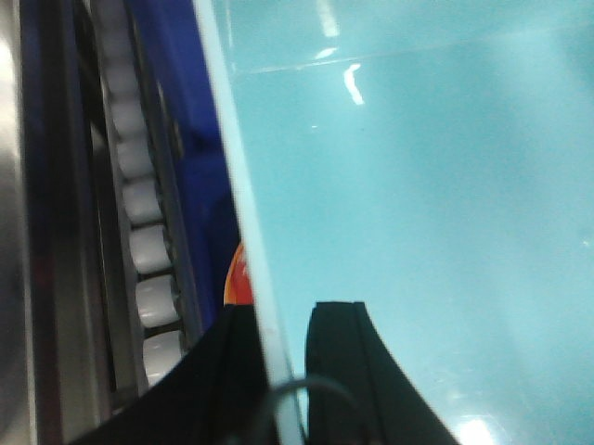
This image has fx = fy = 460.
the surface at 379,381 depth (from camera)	7.8 cm
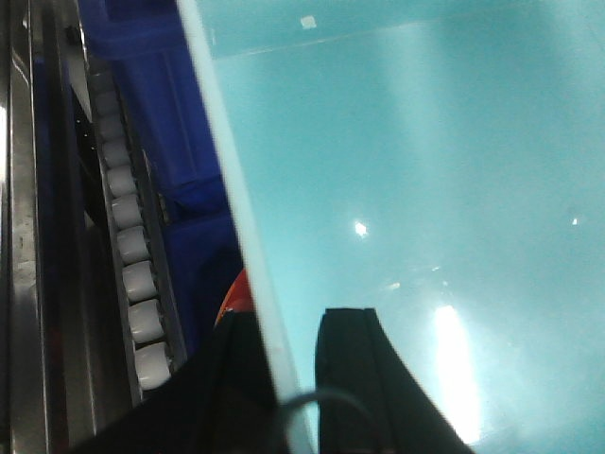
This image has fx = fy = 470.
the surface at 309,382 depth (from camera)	17.4 cm
